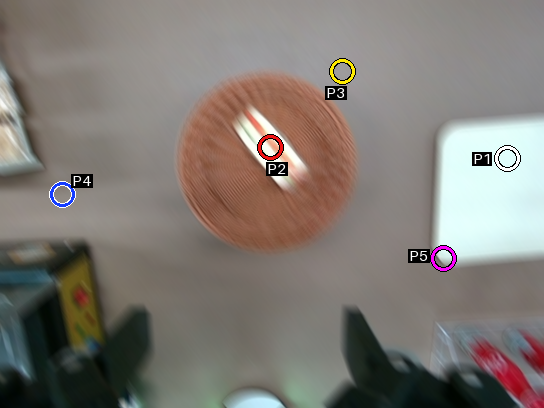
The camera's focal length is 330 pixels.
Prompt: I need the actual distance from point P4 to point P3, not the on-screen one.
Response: 547mm.

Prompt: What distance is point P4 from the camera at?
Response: 601mm.

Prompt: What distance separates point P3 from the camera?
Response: 562mm.

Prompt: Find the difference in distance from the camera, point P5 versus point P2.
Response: 159mm.

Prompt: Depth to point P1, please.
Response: 606mm.

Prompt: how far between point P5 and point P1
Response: 220mm.

